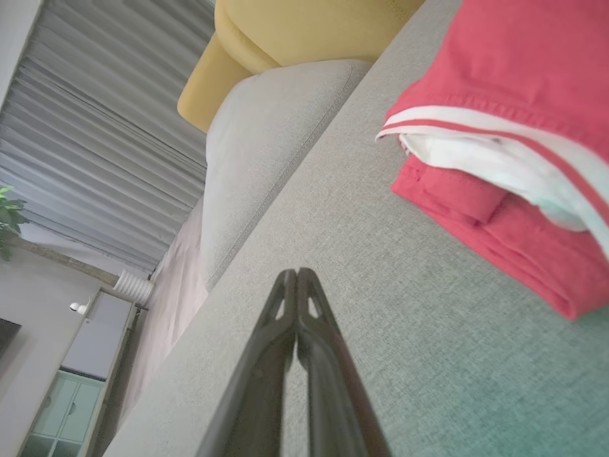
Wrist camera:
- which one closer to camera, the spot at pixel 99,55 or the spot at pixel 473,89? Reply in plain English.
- The spot at pixel 473,89, by the look of it.
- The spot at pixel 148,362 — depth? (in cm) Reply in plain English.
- It's 206 centimeters away.
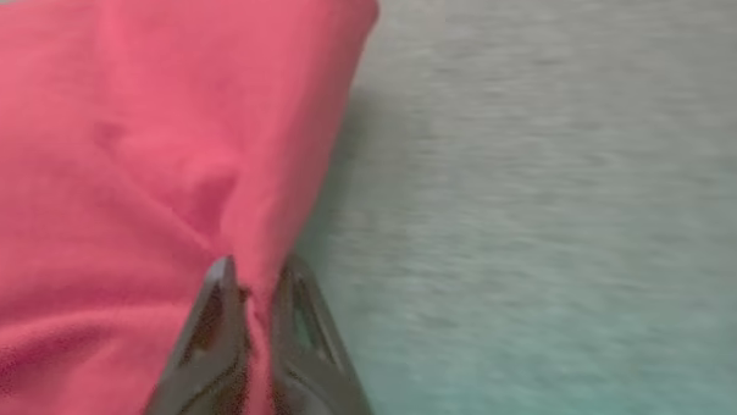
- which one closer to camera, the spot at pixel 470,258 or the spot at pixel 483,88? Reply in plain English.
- The spot at pixel 470,258, by the look of it.
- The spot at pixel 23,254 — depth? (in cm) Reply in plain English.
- It's 10 centimeters away.
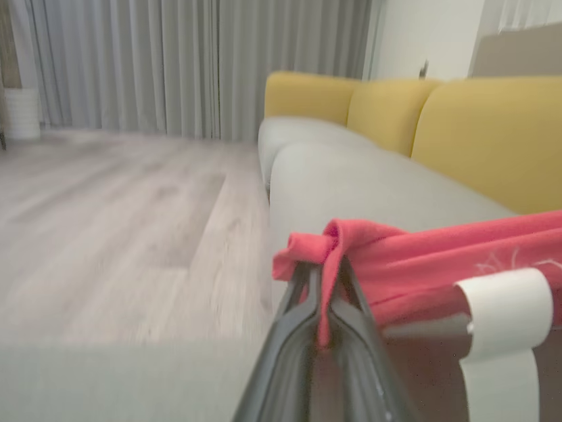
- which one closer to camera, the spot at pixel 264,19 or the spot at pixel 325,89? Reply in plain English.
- The spot at pixel 325,89, by the look of it.
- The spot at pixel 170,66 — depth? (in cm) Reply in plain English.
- It's 330 centimeters away.
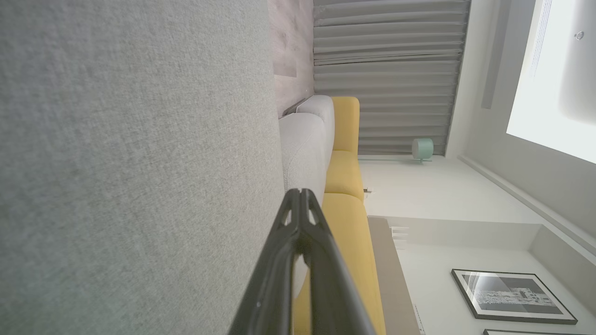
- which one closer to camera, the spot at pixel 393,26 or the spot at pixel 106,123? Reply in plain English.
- The spot at pixel 106,123, by the look of it.
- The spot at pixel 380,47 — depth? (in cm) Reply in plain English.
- It's 298 centimeters away.
